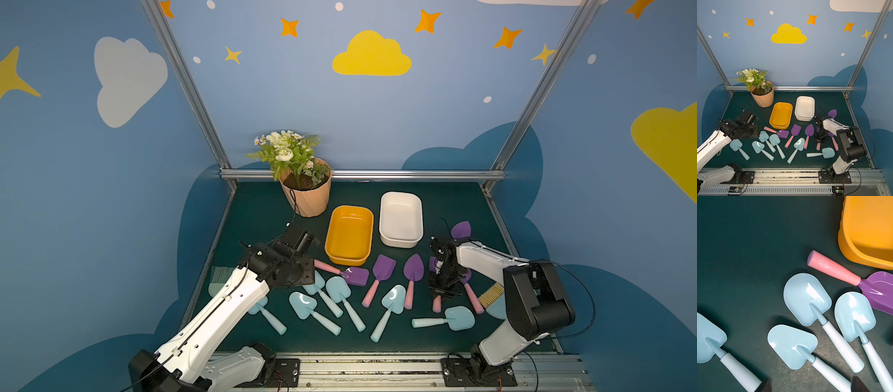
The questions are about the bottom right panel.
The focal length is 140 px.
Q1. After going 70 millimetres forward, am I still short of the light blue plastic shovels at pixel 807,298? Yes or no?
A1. Yes

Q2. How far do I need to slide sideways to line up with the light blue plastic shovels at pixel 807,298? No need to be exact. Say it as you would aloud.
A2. Left nine millimetres

